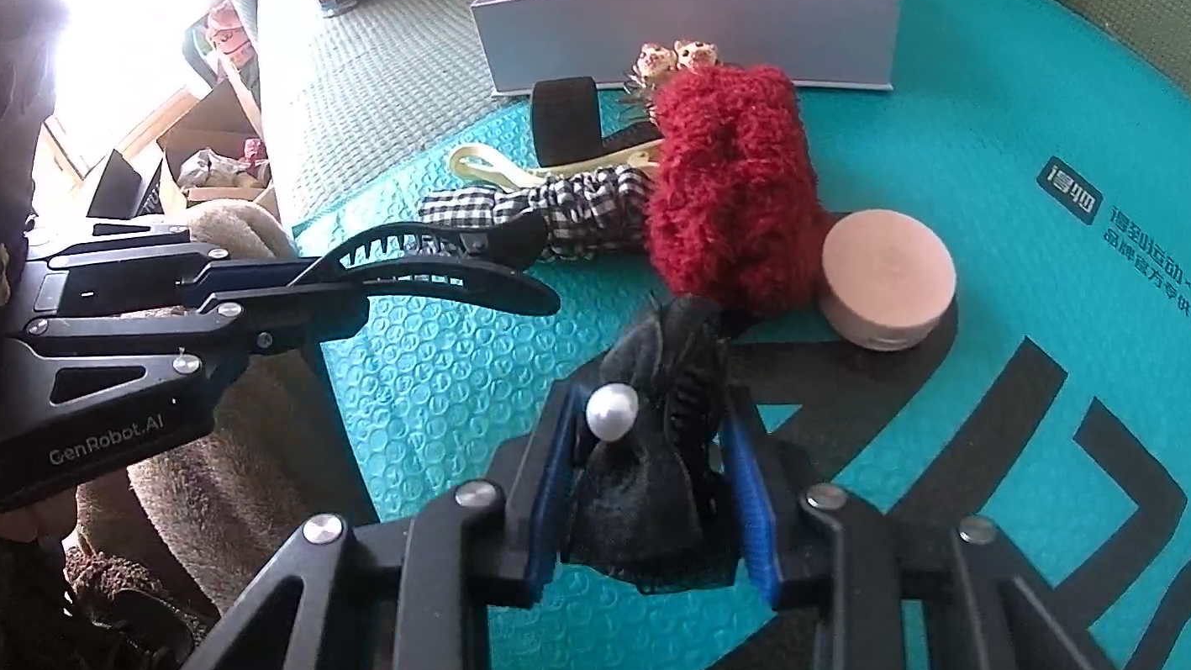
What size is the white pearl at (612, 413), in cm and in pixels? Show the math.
True size ≈ 1.1 cm
Opposite edges: (612, 383), (612, 442)
Size in pixels = 442 - 383 = 59 px
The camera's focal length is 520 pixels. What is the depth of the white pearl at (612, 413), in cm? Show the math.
Distance from the camera = focal length * true size / size in pixels = 520 * 1.1 / 59 = 9.7 cm
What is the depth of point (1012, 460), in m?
0.133
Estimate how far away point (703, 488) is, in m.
0.095
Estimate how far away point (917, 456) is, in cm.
14.1
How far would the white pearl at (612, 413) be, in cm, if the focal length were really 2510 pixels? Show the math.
Distance from the camera = focal length * true size / size in pixels = 2510 * 1.1 / 59 = 46.8 cm
